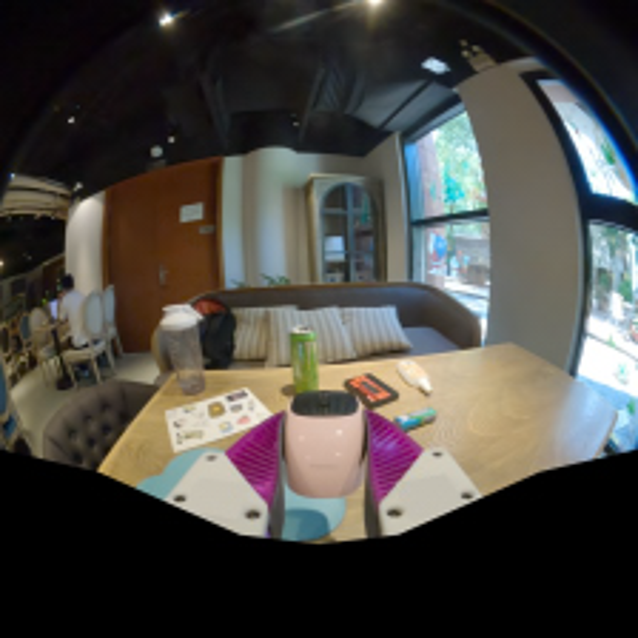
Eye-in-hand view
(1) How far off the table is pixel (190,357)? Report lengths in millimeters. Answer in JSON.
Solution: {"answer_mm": 96}
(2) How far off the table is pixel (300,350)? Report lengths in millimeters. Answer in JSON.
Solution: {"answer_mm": 112}
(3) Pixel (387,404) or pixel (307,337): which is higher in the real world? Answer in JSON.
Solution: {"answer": "pixel (307,337)"}
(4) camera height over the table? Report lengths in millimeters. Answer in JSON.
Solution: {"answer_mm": 311}
